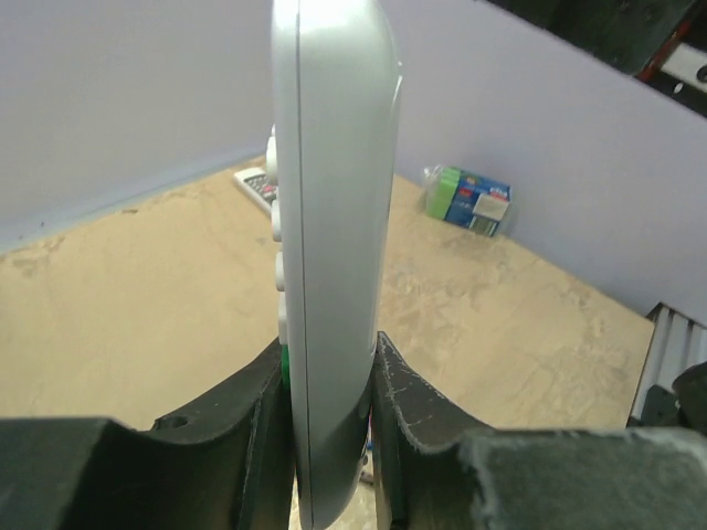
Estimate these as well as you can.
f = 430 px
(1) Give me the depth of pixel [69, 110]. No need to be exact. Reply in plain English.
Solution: The camera sees pixel [69, 110] at a depth of 53 centimeters.
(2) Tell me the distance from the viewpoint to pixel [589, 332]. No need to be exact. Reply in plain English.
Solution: The z-distance from the camera to pixel [589, 332] is 63 centimeters.
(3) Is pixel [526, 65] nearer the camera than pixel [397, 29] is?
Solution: yes
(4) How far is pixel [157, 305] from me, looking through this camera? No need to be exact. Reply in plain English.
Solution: As far as I can tell, pixel [157, 305] is 51 centimeters from the camera.
